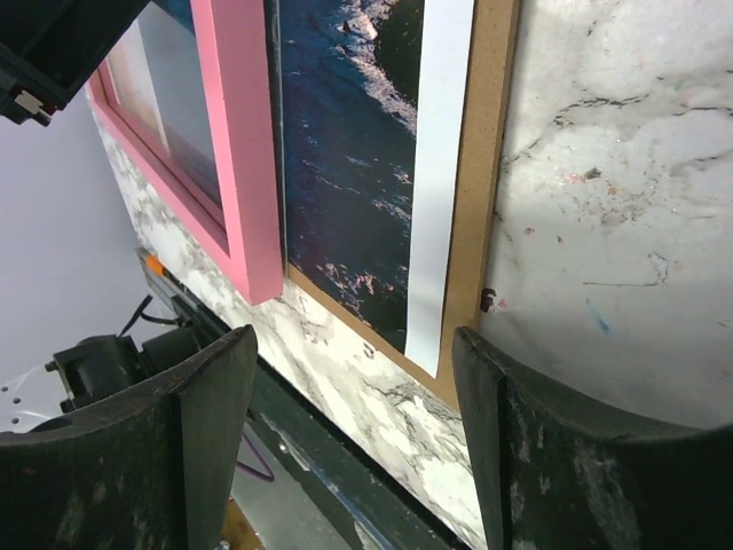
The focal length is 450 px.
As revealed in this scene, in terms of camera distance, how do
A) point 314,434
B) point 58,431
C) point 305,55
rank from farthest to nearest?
point 314,434
point 305,55
point 58,431

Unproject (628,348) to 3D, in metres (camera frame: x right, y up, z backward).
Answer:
(0.064, -0.017, -0.110)

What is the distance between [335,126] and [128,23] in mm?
147

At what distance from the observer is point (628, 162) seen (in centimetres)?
9.4

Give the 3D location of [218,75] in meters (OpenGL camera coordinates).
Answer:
(-0.060, 0.080, -0.176)

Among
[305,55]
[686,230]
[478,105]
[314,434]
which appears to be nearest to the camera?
[686,230]

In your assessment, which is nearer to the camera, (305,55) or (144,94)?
(305,55)

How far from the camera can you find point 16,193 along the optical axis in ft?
1.98

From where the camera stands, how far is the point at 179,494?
0.09m

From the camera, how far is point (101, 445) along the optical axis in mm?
66

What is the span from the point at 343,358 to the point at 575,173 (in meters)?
0.17

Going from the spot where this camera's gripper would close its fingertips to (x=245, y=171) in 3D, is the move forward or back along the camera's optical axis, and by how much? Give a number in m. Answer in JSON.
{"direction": "forward", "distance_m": 0.054}

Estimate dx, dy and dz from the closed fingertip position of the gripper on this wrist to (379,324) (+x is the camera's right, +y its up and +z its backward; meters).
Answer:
(0.010, -0.001, -0.045)

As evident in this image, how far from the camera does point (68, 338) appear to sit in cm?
69.7

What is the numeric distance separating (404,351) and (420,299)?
0.03 meters

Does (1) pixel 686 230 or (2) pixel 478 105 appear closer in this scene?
(1) pixel 686 230

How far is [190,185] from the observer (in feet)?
1.06

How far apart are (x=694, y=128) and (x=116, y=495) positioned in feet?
0.39

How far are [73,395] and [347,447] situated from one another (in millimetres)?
292

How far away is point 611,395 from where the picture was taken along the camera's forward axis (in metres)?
0.12

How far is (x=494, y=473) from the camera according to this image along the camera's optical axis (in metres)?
0.10

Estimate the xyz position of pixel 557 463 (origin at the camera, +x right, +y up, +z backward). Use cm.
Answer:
(2.7, -2.7, -6.5)

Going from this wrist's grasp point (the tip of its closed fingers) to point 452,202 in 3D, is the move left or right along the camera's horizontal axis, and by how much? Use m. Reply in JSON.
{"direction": "right", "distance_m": 0.031}

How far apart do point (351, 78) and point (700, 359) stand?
0.13 meters

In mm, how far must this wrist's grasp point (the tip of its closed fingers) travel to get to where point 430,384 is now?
50

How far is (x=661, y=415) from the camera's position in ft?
0.36

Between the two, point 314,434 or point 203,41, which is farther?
point 314,434
